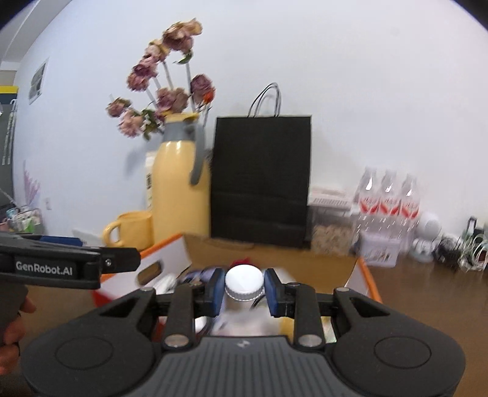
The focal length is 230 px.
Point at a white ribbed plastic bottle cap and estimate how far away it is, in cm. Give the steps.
Location: (244, 280)
Edge pixels: (244, 264), (244, 301)
Size in the image = 301 − 264 = 37 px
Actual size ≈ 2.3 cm
Distance from the camera = focal length × actual size / size in the image = 230 × 2.3 / 37 = 14.3 cm
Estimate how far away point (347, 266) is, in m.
0.343
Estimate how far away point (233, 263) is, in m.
0.400
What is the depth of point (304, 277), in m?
0.371
